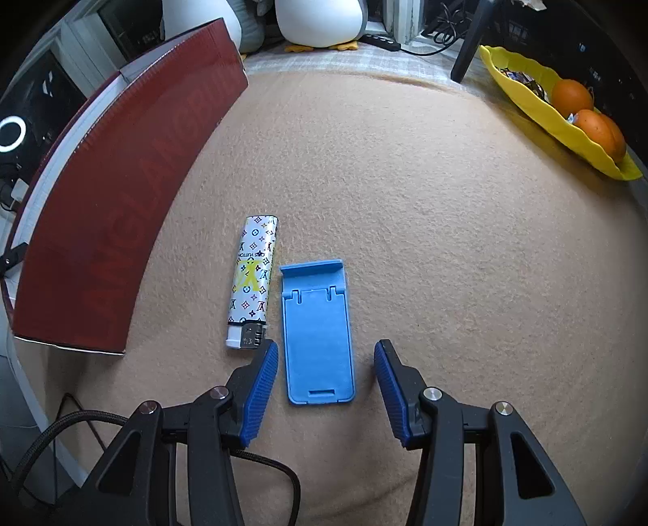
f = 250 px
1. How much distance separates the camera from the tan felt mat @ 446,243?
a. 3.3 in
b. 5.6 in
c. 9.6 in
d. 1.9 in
b
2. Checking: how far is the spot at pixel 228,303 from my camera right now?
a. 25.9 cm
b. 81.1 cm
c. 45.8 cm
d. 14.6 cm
d
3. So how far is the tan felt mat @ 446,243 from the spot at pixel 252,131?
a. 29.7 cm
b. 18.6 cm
b
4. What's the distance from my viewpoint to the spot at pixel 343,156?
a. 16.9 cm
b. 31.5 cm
a
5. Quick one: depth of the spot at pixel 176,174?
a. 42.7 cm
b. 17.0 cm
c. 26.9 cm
b
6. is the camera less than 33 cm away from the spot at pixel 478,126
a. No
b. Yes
b
